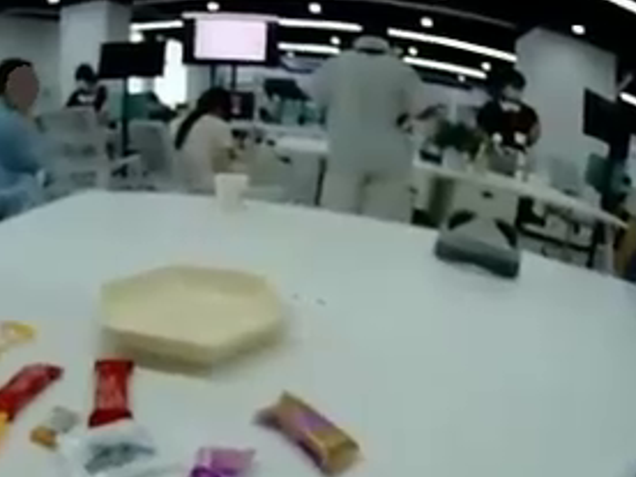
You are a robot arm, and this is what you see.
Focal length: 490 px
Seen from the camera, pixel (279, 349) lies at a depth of 487 millimeters.
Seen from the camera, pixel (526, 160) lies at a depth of 3811 millimeters.
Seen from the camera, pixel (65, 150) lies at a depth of 2523 millimeters.
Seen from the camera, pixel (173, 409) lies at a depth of 362 millimeters.
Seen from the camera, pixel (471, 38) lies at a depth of 6265 millimeters.
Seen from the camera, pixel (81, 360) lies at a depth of 414 millimeters.
